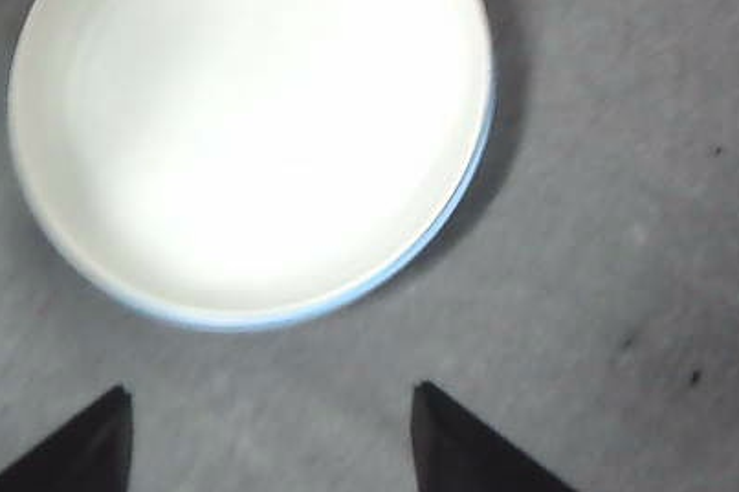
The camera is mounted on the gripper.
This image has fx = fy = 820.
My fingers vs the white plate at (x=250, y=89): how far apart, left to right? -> To line the gripper up with the white plate, it needs to move 0.8 centimeters left.
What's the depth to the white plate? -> The white plate has a depth from the camera of 36.7 centimeters.
